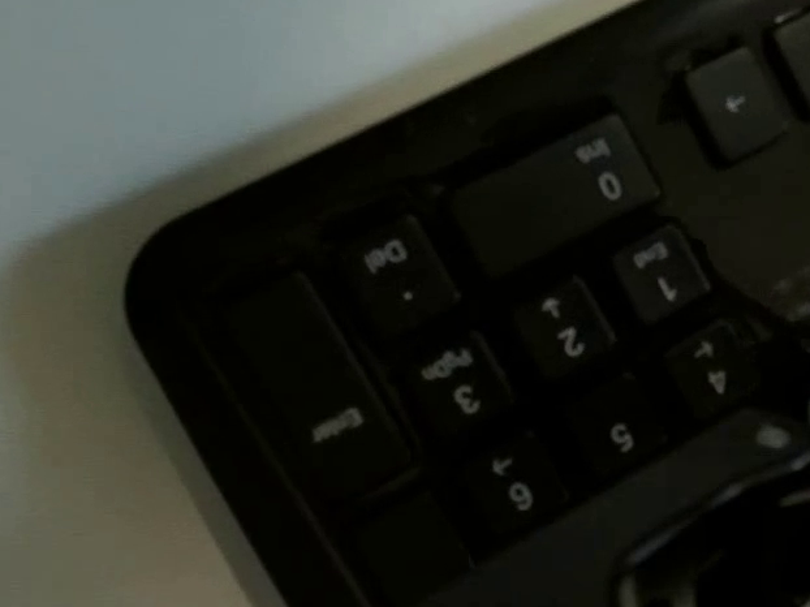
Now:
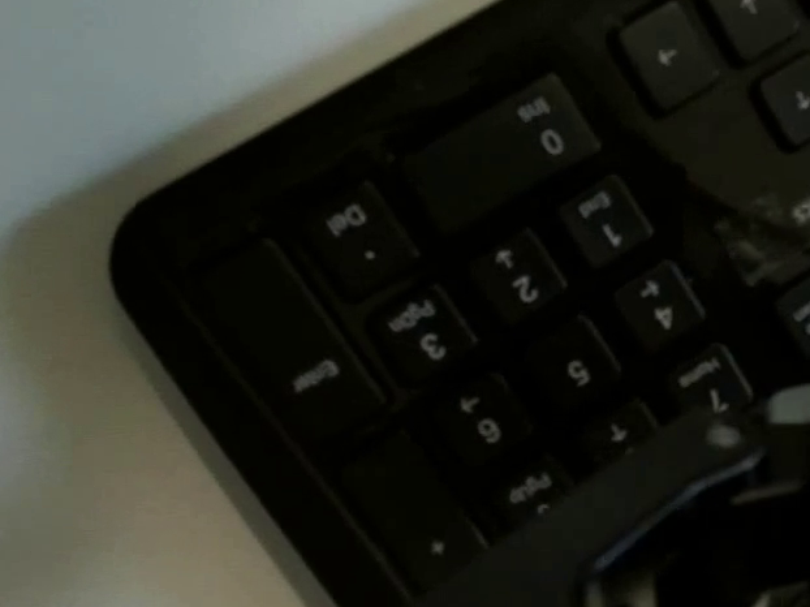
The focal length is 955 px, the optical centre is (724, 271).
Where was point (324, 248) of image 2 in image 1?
[359, 285]
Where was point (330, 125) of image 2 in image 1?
[375, 155]
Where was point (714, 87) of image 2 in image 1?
[781, 140]
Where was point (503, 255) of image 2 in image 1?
[549, 304]
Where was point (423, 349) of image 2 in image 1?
[457, 402]
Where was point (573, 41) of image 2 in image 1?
[637, 82]
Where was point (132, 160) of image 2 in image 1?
[160, 183]
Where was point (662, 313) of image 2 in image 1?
[715, 376]
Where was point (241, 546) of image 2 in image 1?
out of view
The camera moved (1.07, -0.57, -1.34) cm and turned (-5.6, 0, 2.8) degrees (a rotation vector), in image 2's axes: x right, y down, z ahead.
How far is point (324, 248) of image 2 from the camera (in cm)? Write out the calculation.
Same point in image 1: (359, 285)
Lens distortion: small
With the camera's turn undone = (359, 285) rotated by (5.6, 0, -2.8) degrees = (357, 209)
Parallax in y = 209 - 248 = -39 px
Pixels from centre = 209 - 271 = -62 px
Depth = (focal length · move down - pixels from centre · move ahead) / parallax = (955 · (-0.57) - (-62) · (-1.34)) / (-39) = (-544.35 - 83.08) / (-39) = -627.43 / (-39) = 16.1 cm
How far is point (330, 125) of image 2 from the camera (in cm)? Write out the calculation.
Same point in image 1: (375, 155)
Lens distortion: small
With the camera's turn undone = (375, 155) rotated by (5.6, 0, -2.8) degrees = (362, 76)
Parallax in y = 76 - 125 = -49 px
Pixels from centre = 76 - 271 = -195 px
Depth = (focal length · move down - pixels from centre · move ahead) / parallax = (955 · (-0.57) - (-195) · (-1.34)) / (-49) = (-544.35 - 261.3) / (-49) = -805.65 / (-49) = 16.4 cm
